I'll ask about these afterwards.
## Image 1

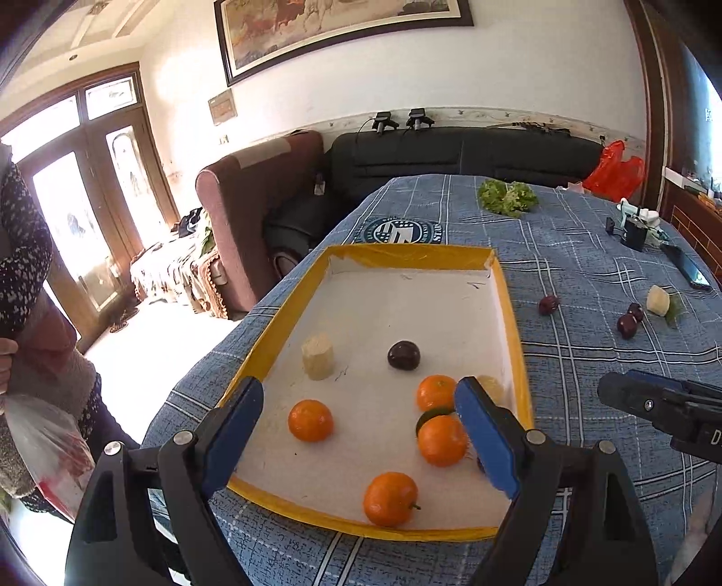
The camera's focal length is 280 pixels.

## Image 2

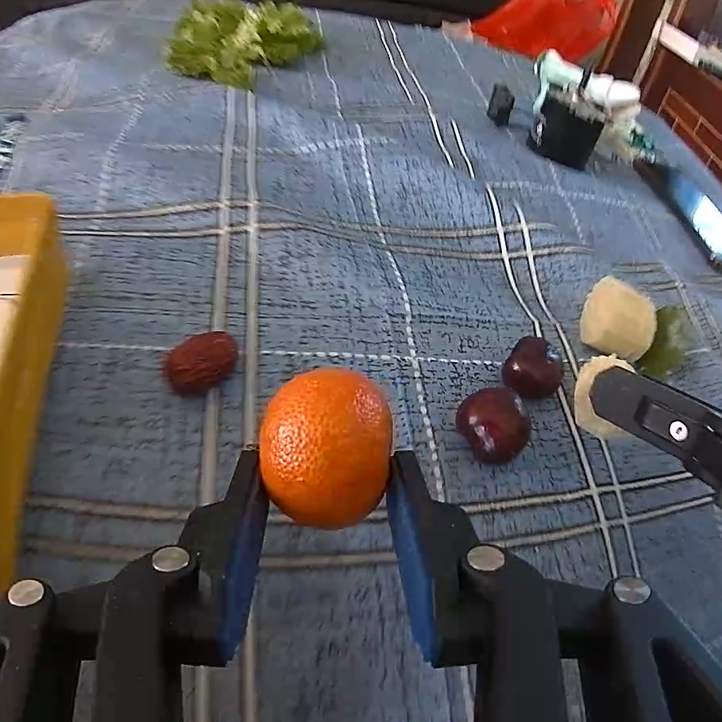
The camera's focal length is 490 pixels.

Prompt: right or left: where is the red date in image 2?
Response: left

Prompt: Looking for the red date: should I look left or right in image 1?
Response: right

